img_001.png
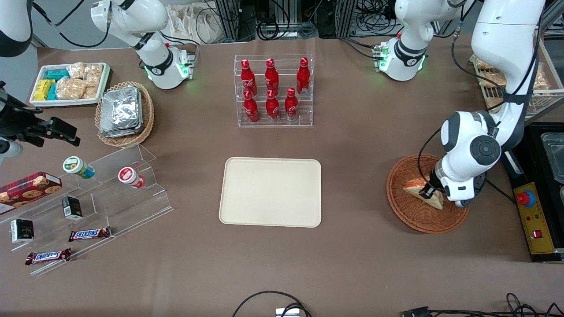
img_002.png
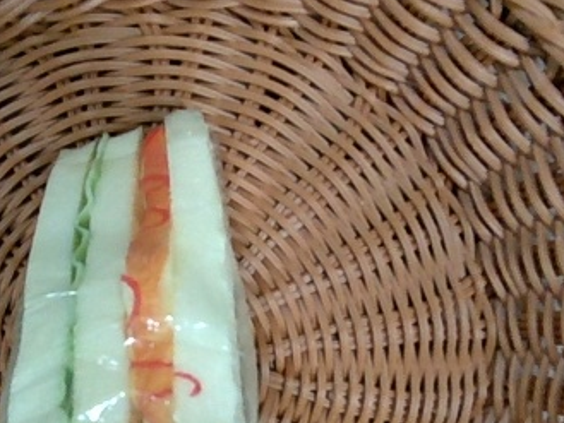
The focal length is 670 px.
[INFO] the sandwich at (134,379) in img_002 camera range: 5.1 inches
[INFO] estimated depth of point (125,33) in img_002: 8.1 inches
